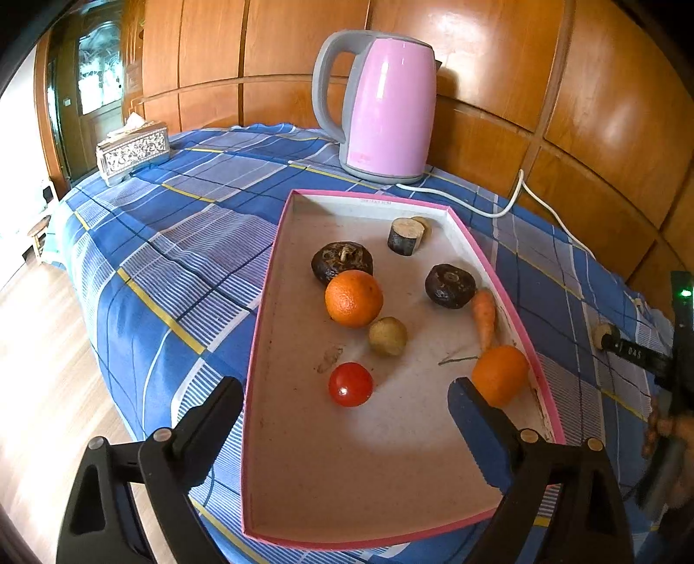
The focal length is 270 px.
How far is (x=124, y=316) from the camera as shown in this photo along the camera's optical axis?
6.87 inches

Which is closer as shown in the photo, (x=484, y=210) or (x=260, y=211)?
(x=260, y=211)

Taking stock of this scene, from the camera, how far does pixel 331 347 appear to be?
0.175 metres

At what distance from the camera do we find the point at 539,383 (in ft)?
0.463

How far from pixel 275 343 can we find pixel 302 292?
50 millimetres

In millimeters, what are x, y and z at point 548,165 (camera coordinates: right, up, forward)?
(397, 266, 354)

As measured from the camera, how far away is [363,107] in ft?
0.979

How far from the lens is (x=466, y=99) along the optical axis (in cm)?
36.0

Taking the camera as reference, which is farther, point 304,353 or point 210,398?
point 304,353

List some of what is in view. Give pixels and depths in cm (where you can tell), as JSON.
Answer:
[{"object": "carrot", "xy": [485, 319], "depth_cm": 19.0}, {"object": "pink kettle", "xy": [386, 104], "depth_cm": 28.6}, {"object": "patterned tissue box", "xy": [132, 149]}, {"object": "pink-rimmed tray", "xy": [260, 330], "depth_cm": 15.2}, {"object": "red tomato", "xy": [350, 384], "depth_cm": 13.7}]

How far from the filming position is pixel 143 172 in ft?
1.276

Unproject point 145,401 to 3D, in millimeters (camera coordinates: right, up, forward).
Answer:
(-152, -76, 151)

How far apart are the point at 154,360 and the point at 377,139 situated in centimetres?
37.1

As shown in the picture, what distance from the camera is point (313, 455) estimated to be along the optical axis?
0.127 metres

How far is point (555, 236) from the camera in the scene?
36.9cm

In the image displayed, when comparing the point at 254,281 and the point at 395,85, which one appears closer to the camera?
the point at 254,281

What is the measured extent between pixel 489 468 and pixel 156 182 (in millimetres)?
549

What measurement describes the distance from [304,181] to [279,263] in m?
0.204
